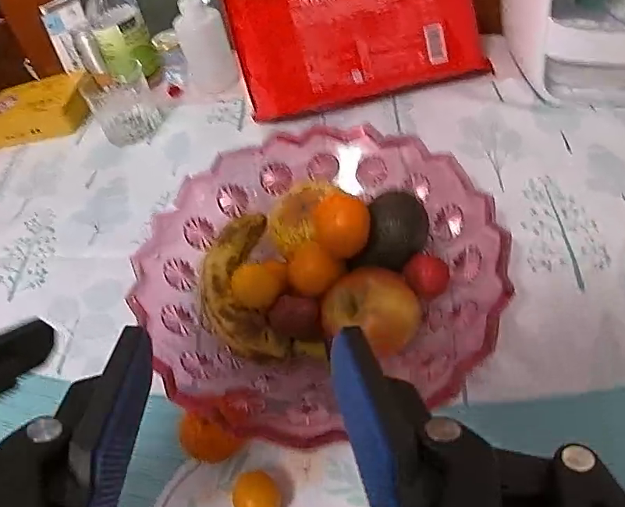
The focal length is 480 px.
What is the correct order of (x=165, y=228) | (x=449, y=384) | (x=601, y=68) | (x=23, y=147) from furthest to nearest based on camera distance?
(x=23, y=147)
(x=601, y=68)
(x=165, y=228)
(x=449, y=384)

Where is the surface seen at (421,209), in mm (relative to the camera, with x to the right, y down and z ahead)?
(82, -32, 349)

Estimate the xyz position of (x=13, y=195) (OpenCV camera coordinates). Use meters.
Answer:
(-0.391, -0.072, 0.535)

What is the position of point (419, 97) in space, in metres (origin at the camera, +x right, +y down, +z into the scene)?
(0.131, -0.182, 0.535)

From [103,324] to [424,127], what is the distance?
38.7 centimetres

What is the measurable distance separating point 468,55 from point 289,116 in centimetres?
22.9

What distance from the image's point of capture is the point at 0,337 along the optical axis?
0.413ft

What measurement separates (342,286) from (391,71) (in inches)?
11.42

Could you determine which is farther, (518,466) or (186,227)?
(186,227)

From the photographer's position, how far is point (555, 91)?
483 millimetres

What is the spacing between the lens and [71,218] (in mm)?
492

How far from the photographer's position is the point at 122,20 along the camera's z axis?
0.542 metres

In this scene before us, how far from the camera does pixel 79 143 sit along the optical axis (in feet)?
1.897

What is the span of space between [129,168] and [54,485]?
0.517m

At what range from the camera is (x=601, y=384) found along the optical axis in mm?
310

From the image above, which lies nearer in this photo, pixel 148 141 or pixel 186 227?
pixel 186 227

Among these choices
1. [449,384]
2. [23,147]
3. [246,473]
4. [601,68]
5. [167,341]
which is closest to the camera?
[449,384]

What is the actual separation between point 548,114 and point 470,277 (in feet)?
0.936

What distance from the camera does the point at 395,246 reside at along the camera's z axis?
344 millimetres

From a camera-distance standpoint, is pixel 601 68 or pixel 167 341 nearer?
pixel 167 341

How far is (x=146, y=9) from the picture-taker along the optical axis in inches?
22.92

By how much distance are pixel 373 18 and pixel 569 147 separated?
0.255 metres

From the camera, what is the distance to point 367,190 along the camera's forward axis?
416 millimetres
